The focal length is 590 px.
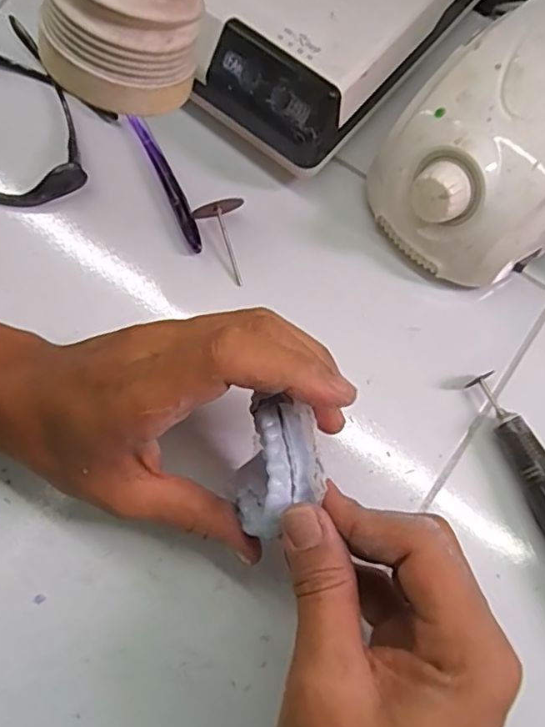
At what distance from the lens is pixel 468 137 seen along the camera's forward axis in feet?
0.93

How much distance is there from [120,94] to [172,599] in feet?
0.76

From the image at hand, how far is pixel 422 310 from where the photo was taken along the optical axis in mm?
336

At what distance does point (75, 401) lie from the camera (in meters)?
0.24

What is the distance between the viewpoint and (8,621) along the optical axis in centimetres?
29.5

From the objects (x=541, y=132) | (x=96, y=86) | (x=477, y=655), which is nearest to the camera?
(x=477, y=655)

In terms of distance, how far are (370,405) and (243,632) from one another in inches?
5.24

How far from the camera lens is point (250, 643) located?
0.29 m

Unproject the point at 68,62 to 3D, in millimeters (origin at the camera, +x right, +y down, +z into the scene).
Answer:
(-78, -116, 233)

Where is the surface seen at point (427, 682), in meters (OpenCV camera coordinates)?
(0.052, 0.106, 0.191)

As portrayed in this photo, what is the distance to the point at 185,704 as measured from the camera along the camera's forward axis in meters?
0.28

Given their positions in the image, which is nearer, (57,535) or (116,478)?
(116,478)

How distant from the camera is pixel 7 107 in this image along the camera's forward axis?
38.8 cm

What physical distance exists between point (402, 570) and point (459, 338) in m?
0.16

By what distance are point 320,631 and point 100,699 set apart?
143mm

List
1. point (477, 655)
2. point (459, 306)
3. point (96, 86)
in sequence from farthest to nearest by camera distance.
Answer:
point (459, 306) → point (96, 86) → point (477, 655)

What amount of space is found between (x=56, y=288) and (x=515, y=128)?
274 mm

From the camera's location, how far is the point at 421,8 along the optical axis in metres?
0.31

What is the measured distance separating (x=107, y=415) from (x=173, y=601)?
0.390 ft

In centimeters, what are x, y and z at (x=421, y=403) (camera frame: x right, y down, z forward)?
(8.3, 2.3, 32.2)

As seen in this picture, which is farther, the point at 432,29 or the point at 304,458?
the point at 432,29

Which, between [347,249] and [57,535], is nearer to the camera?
[57,535]

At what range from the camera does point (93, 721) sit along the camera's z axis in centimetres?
28.0
